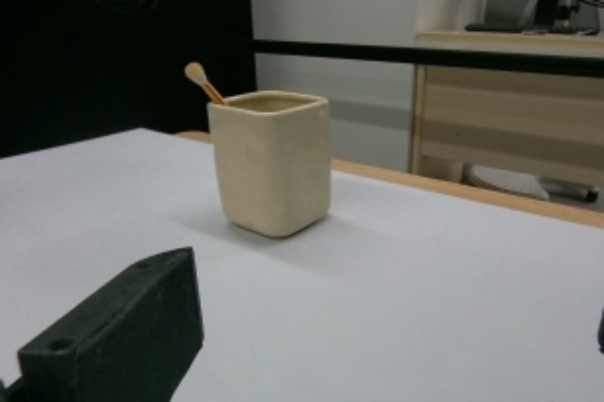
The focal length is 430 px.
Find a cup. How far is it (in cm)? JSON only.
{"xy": [274, 160], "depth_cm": 32.4}
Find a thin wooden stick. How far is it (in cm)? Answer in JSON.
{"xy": [203, 81], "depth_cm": 33.1}
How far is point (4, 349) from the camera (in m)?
0.241
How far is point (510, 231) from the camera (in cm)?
38.2
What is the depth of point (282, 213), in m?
0.347
